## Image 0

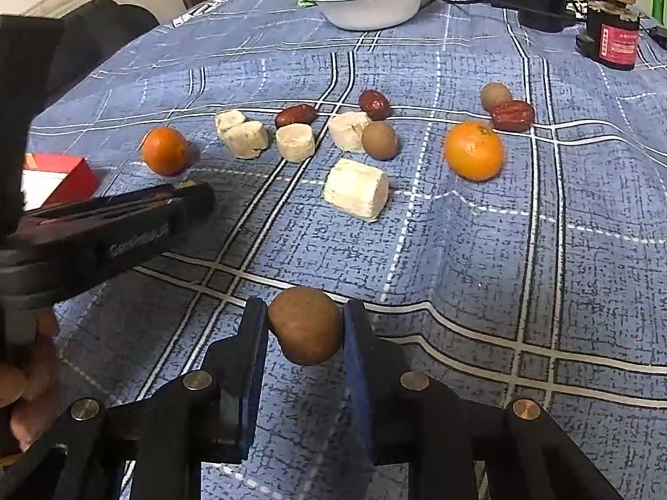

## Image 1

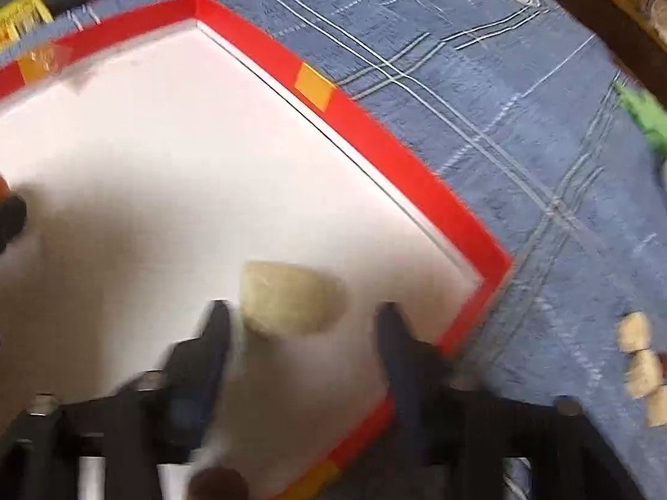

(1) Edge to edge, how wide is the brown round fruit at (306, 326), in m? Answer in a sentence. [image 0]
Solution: To fit around the brown round fruit at (306, 326), the fingers should spread 0.021 m.
